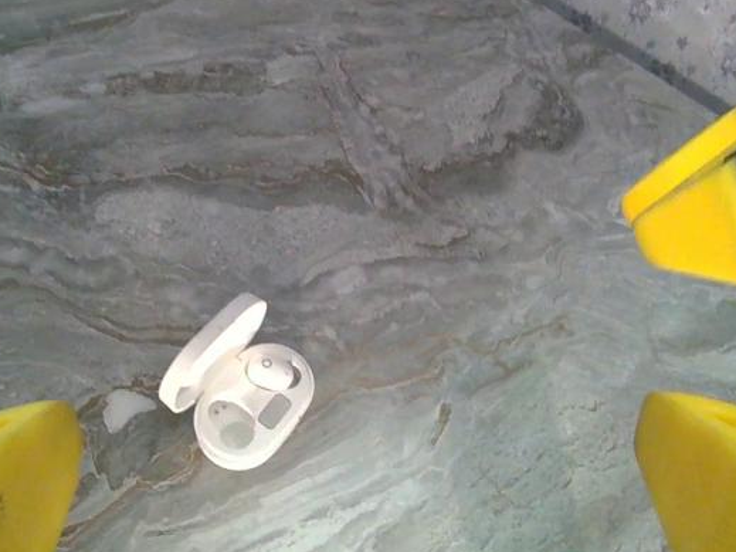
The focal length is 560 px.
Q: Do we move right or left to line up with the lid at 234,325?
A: left
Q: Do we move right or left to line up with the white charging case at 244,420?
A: left
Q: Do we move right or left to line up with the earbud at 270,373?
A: left
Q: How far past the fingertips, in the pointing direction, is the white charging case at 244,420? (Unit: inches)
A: approx. 4.2 inches
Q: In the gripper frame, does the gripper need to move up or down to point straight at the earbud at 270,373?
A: down
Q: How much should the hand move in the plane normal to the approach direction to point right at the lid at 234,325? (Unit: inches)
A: left by 2.0 inches, then down by 2.7 inches
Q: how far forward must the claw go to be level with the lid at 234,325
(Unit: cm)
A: approx. 12.1 centimeters
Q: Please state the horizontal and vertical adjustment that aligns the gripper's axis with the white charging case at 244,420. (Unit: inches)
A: left by 1.8 inches, then down by 4.3 inches
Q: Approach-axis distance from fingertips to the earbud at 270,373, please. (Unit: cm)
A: approx. 12.5 centimeters
